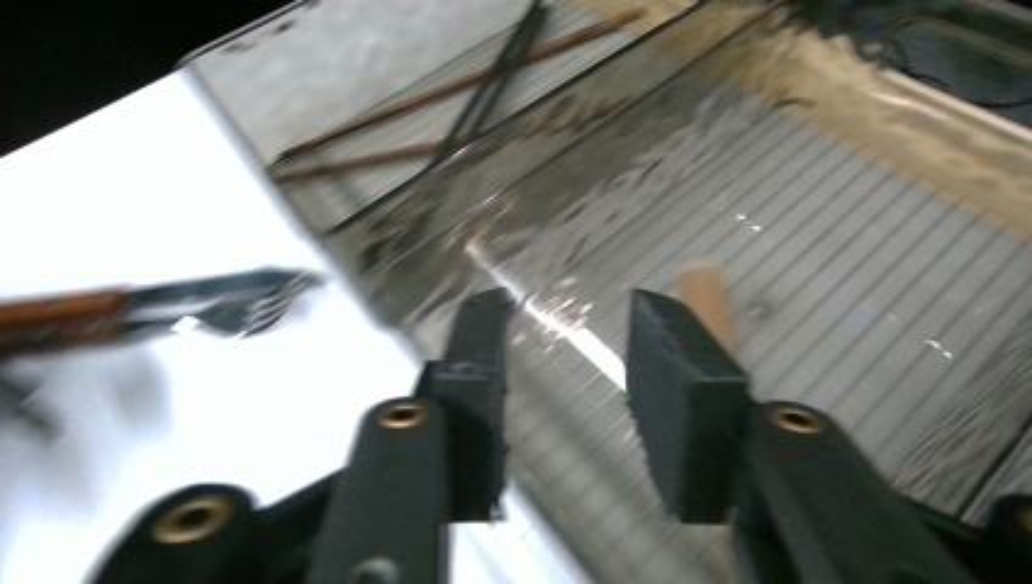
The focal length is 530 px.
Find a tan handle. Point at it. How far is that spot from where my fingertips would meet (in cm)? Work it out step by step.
Where the fingertips would meet: at (557, 323), depth ≈ 11.2 cm
Tan handle: at (76, 319), depth ≈ 27.0 cm
Ahead = object depth - fingertip depth = 27.0 - 11.2 = 15.8 cm
Right of the fingertips ≈ -23.4 cm
Down from the fingertips ≈ 0.8 cm
Straight-line distance = √(ahead² + right² + down²) = √(15.8² + (-23.4)² + 0.8²) = 28.2 cm
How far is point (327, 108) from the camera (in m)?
0.320
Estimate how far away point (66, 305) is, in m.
0.271
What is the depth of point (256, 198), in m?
0.309
